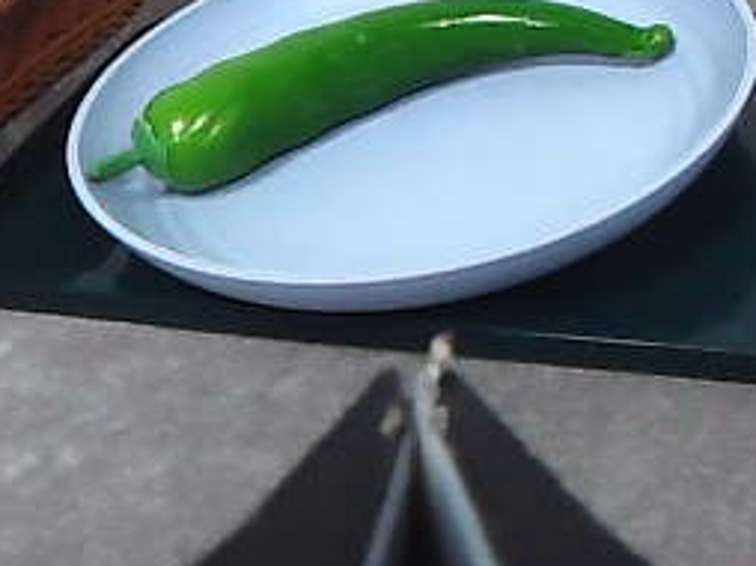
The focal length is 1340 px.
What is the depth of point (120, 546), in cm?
29.3
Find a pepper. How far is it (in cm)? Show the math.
Pixel: (278, 96)
Opposite edges: (133, 144), (593, 12)
Span in pixels = sqrt((593 - 133)^2 + (144 - 12)^2) = 479 px
Physical span ≈ 14.4 cm
Distance from the camera = focal length * physical span / span in pixels = 1340 * 14.4 / 479 = 40.3 cm
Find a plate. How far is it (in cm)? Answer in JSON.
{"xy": [483, 180], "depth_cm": 37.5}
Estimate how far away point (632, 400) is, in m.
0.30
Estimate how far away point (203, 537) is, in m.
0.29
